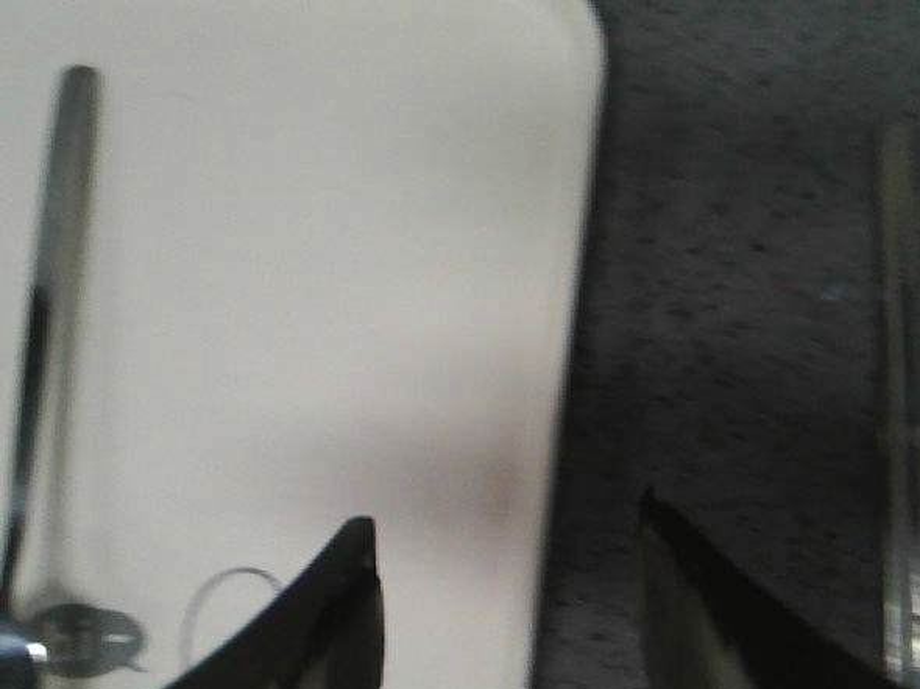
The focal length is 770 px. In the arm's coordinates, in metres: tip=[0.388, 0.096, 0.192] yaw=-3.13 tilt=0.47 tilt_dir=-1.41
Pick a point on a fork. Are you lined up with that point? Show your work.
Fork: pixel (70, 151)
Where the gripper would land: (531, 520)
Error right in the picture ≈ -0.116 m
Error up in the picture ≈ 0.094 m
Picture right, in the arm's axes = (cos(yaw), sin(yaw)) = (cos(-3.13), sin(-3.13)) = (-1.000, -0.012)
Picture up, in the arm's axes = (-sin(yaw), cos(yaw)) = (0.012, -1.000)
Move = error right * picture right + error up * picture up = -0.116 * (-1.000, -0.012) + 0.094 * (0.012, -1.000) = (0.117, -0.093) m
Goal = tip + move = (0.388, 0.096) + (0.117, -0.093) = (0.505, 0.003) m
Length of the move = sqrt(0.117^2 + (-0.093)^2) = 0.149 m
Lined up (within 0.02 m)? 0.149 >= 0.02, so no
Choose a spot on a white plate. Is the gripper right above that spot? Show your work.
White plate: pixel (340, 186)
Where the gripper would land: (531, 520)
Error right in the picture ≈ -0.047 m
Error up in the picture ≈ 0.084 m
Picture right, in the arm's axes = (cos(yaw), sin(yaw)) = (cos(-3.13), sin(-3.13)) = (-1.000, -0.012)
Picture up, in the arm's axes = (-sin(yaw), cos(yaw)) = (0.012, -1.000)
Move = error right * picture right + error up * picture up = -0.047 * (-1.000, -0.012) + 0.084 * (0.012, -1.000) = (0.048, -0.083) m
Goal = tip + move = (0.388, 0.096) + (0.048, -0.083) = (0.436, 0.013) m
Length of the move = sqrt(0.048^2 + (-0.083)^2) = 0.096 m
Lined up (within 0.02 m)? 0.096 >= 0.02, so no
